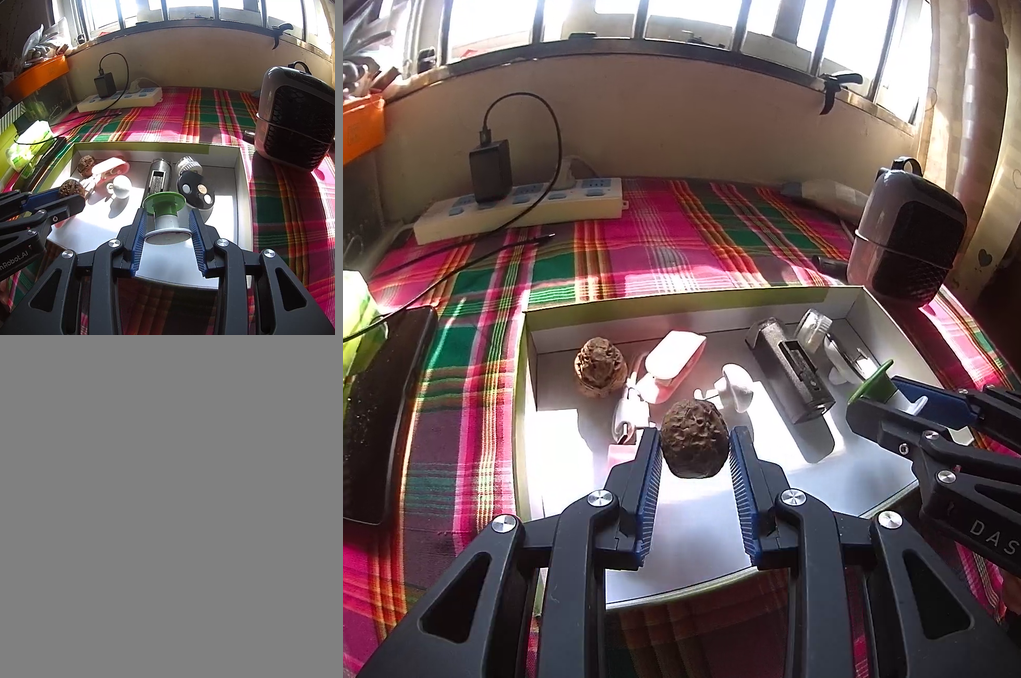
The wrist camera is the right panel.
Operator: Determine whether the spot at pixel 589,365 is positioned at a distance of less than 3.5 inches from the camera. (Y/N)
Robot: N
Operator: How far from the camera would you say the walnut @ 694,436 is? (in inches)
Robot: 4.3 inches
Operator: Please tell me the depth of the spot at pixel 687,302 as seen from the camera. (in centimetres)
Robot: 18.9 centimetres
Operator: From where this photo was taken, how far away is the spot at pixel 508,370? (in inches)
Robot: 6.8 inches
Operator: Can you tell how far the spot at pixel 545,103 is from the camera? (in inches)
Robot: 11.4 inches
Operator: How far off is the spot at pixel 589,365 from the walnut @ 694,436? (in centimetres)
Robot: 6.8 centimetres
